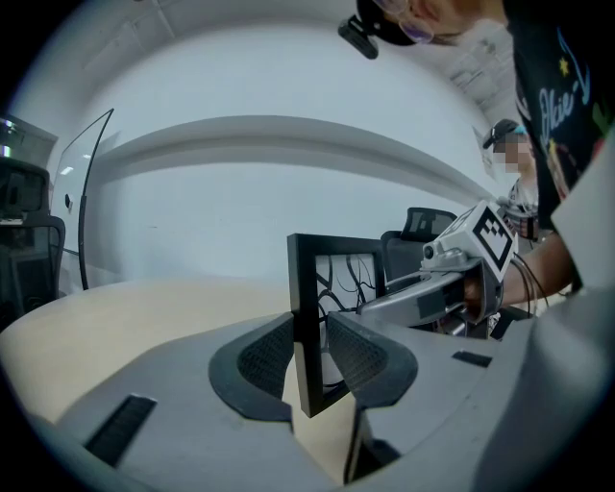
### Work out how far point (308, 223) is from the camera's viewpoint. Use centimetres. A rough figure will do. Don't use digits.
Seventy-two centimetres.

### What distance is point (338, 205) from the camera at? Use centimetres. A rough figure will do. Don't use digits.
Seventy-three centimetres.

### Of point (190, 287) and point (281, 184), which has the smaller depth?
Point (190, 287).

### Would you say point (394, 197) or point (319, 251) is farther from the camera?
Point (394, 197).

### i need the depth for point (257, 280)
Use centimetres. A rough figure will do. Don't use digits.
Sixty-nine centimetres.

